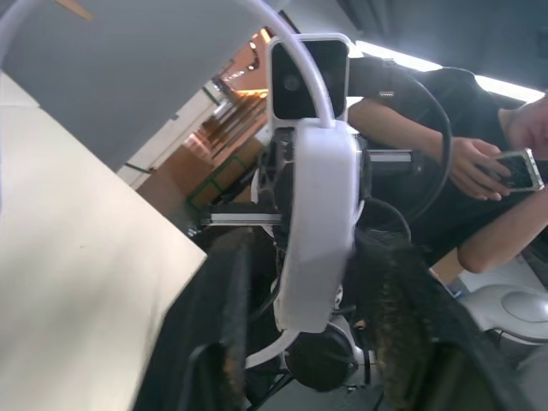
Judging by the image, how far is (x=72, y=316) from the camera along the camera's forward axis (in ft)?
0.911

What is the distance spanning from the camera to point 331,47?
18.7cm

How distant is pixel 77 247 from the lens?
1.152 feet

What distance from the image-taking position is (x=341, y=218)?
83 millimetres

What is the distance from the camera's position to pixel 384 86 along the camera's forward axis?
202mm

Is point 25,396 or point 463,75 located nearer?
point 25,396

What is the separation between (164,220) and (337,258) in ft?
1.798

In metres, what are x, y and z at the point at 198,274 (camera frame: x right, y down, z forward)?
(-0.018, 0.016, 0.080)

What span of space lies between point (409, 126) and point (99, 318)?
2.287 feet

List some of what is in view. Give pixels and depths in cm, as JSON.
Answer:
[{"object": "person", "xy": [479, 171], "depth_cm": 56.1}, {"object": "switch", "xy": [317, 222], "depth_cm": 8.3}]

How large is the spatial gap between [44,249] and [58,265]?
0.020 m

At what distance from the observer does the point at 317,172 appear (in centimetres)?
8.1

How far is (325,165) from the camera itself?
0.080 m

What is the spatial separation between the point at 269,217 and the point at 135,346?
26.5cm

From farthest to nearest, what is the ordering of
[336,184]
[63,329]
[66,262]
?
[66,262]
[63,329]
[336,184]

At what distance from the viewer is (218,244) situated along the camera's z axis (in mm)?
91

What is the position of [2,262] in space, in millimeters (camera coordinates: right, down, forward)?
(-215, 43, 264)

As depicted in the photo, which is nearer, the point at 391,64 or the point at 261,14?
the point at 261,14
